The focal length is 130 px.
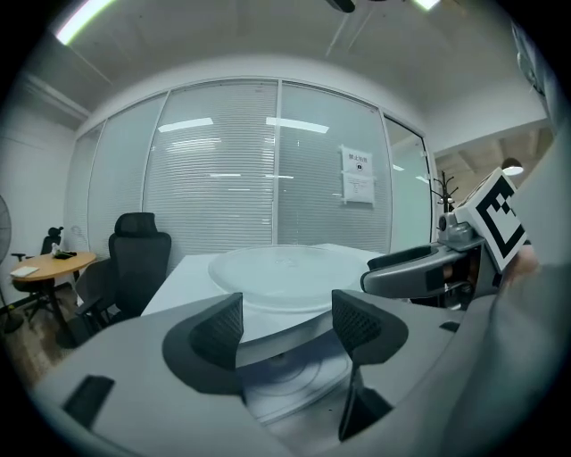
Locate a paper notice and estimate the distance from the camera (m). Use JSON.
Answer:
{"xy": [359, 179], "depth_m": 0.974}

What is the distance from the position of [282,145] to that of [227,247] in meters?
0.818

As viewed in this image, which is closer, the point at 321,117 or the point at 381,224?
the point at 321,117

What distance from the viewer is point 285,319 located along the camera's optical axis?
97 millimetres

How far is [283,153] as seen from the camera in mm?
884

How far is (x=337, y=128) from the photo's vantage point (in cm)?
93.1

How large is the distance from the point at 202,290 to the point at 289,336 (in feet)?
0.350

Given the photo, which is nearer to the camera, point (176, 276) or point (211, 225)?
point (176, 276)

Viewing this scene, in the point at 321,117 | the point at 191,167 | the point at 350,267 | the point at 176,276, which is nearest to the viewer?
the point at 176,276

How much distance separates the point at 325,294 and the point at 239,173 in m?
0.914

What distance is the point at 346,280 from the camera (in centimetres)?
16.6

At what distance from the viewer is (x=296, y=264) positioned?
0.236 m

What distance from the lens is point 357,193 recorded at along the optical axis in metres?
0.978

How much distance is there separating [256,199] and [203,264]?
0.710 metres

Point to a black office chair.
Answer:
(139,254)

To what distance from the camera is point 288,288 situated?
0.491 ft

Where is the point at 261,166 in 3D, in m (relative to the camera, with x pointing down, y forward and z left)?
(-0.422, 0.869, 0.166)

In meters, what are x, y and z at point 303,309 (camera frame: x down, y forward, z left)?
(0.073, 0.109, -0.016)

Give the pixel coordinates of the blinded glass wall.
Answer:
[222,170]

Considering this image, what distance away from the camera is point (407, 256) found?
0.144 m
